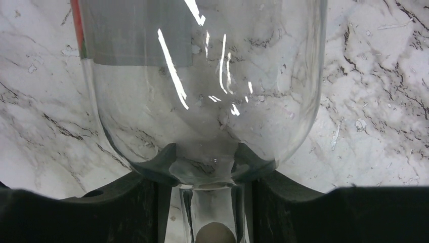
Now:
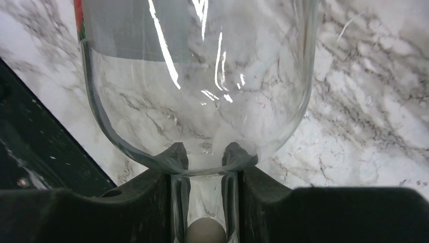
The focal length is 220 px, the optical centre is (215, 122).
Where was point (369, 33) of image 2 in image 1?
out of view
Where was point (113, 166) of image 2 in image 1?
hidden
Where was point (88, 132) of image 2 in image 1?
[22, 173]
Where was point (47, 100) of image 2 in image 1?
out of view
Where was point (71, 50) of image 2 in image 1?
out of view
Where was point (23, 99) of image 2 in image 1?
out of view
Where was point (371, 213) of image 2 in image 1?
on the gripper
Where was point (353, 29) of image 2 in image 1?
out of view
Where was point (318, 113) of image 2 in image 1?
[381, 122]
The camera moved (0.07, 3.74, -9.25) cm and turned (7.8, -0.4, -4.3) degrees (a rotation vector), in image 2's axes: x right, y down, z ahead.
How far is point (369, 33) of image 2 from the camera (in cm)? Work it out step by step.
Match in image 1: out of view, so can't triangulate
Depth: about 22.6 cm
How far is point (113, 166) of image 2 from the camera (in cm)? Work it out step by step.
Match in image 1: hidden, so can't triangulate
Depth: about 25.0 cm
